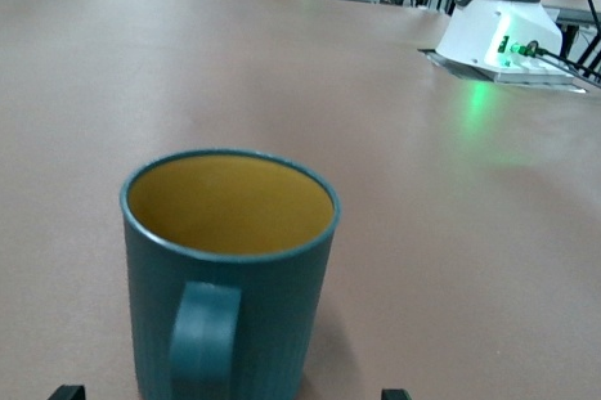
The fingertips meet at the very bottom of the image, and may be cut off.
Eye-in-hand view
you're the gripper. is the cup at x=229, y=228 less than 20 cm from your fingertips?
yes

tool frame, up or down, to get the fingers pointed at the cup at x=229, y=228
up

